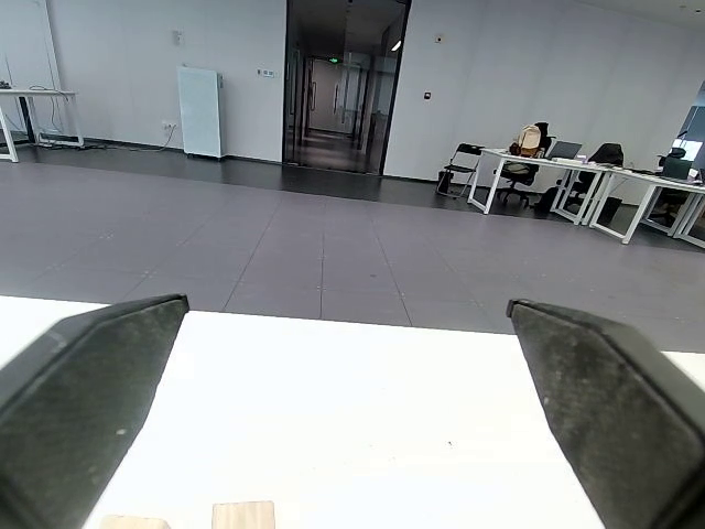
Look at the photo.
If I drew a straight line from the spot at (x=190, y=501) to the spot at (x=218, y=474), how long would it be? I need it in mm. Roughly is fine.
24
Measure the spot at (x=152, y=494) to the spot at (x=545, y=336), straight line. I need it in mm. Roughly is fine.
261
How far does the spot at (x=218, y=474) lie from the point of view of this shot? I need it in mm. Roughly is fine.
239
